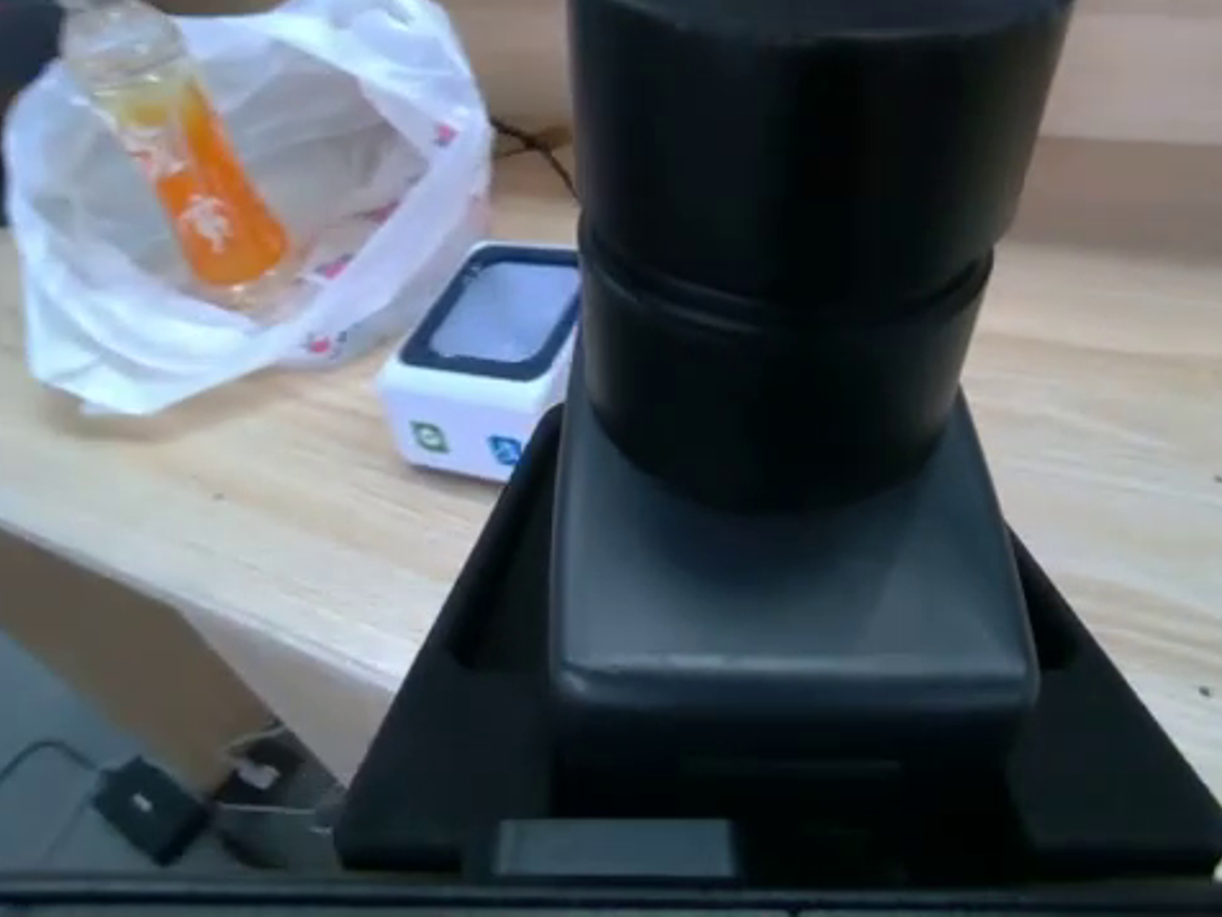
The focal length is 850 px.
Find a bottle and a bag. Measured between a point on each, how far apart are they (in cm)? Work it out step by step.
Bottle: pixel (124, 55), depth ~ 49.8 cm
Bag: pixel (352, 39), depth ~ 52.5 cm
Gap across the image ~ 12.7 cm
Depth gap = 52.5 - 49.8 = 2.7 cm
Straight-line distance = sqrt(gap across the image**2 + depth gap**2) = sqrt(12.7**2 + 2.7**2) = 13.0 cm
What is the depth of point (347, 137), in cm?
70.6
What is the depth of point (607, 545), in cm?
7.6
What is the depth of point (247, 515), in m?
0.45
